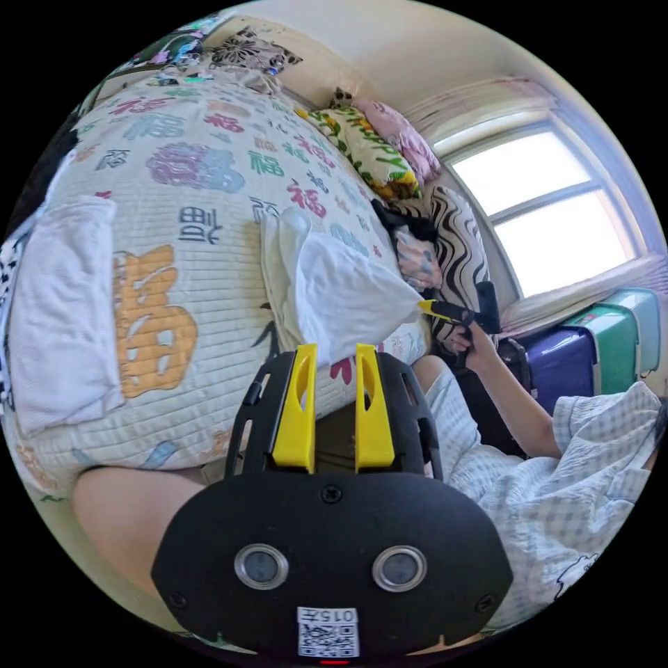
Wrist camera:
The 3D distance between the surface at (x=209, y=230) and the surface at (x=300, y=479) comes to 0.268 metres.
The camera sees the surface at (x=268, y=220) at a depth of 0.252 metres.
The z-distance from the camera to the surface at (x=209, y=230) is 0.187 metres.
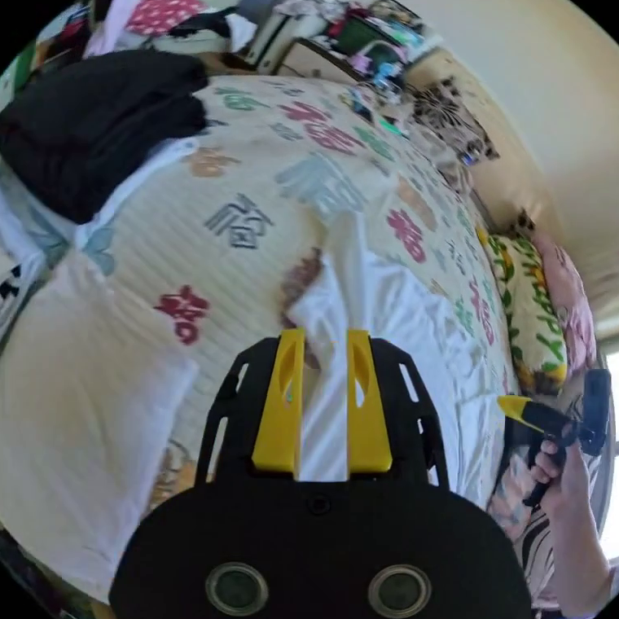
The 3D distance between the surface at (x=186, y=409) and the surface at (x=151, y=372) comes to 0.044 metres.
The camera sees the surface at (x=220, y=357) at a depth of 0.169 metres.
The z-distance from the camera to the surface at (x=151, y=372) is 0.118 metres.
